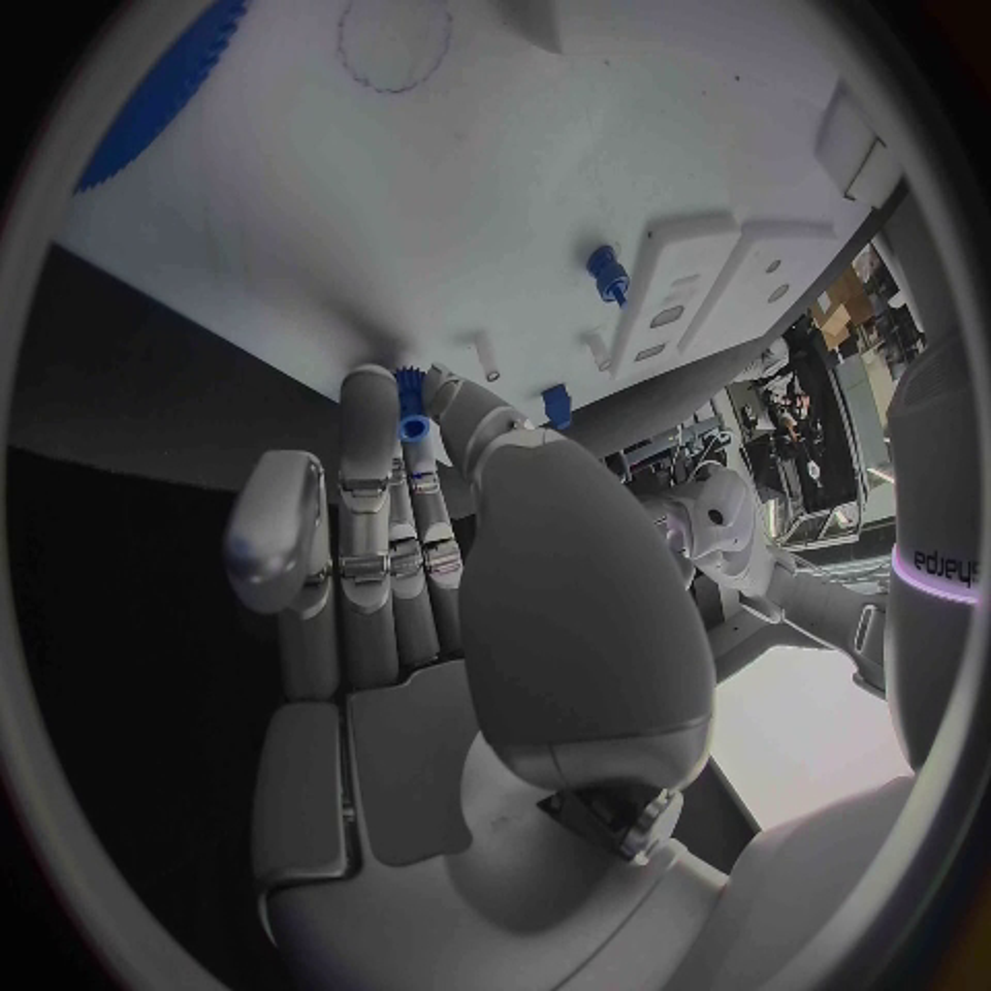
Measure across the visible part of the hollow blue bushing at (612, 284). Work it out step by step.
Real size ≈ 2.2 cm
Edges: (596, 251), (623, 305)
Size in pixels = √((623 - 596)² + (305 - 251)²) = 60 px
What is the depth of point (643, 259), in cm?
9.8
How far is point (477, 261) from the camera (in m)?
0.086
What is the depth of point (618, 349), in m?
0.164
